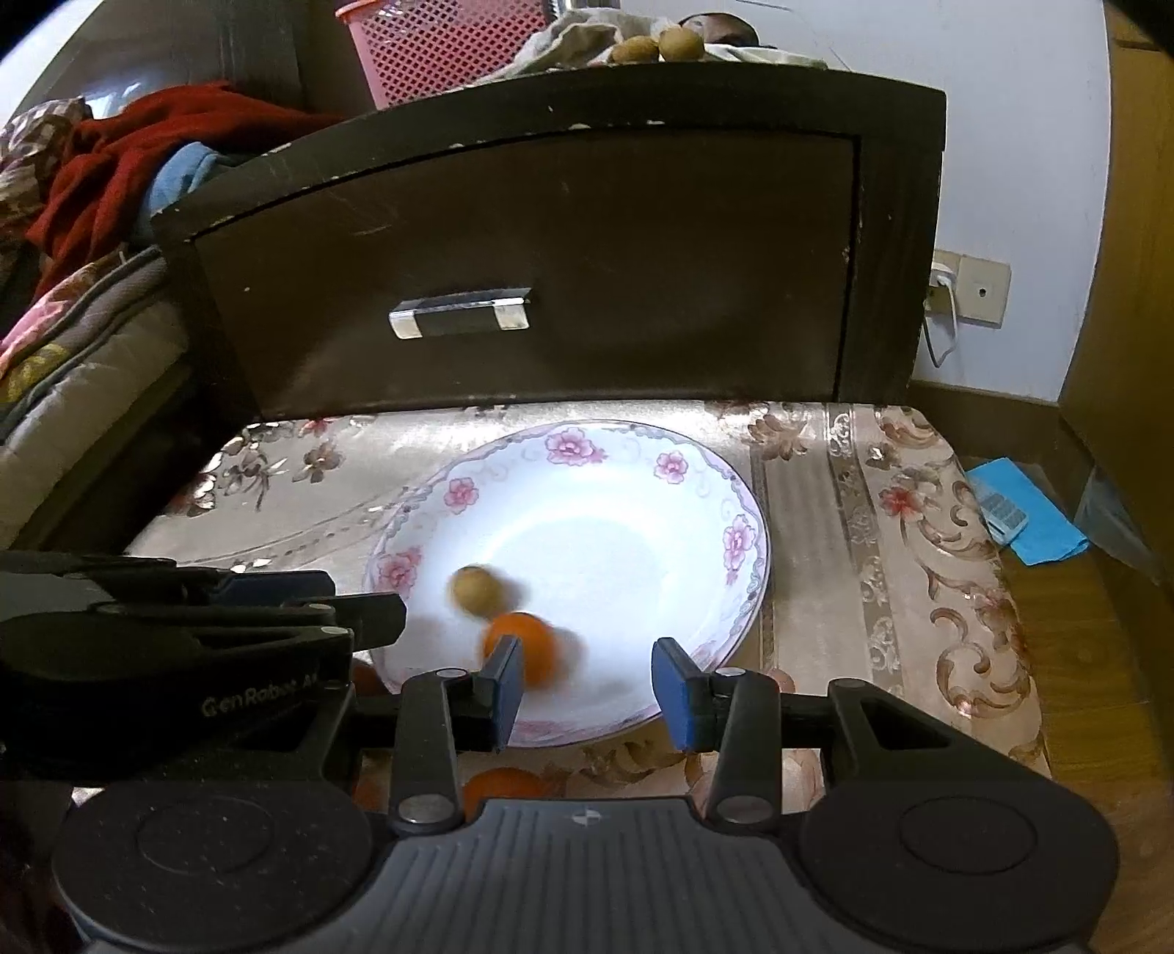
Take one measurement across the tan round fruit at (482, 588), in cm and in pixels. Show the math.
Actual size ≈ 2.1 cm
Edges: (462, 609), (495, 576)
Size in pixels = sqrt((495 - 462)^2 + (609 - 576)^2) = 47 px
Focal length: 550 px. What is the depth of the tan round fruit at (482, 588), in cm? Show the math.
Depth = focal length * actual size / size in pixels = 550 * 2.1 / 47 = 24.6 cm
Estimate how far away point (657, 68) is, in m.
0.19
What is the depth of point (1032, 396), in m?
0.60
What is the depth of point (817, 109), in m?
0.19
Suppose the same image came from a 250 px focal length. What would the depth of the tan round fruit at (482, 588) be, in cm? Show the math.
Depth = focal length * actual size / size in pixels = 250 * 2.1 / 47 = 11.2 cm
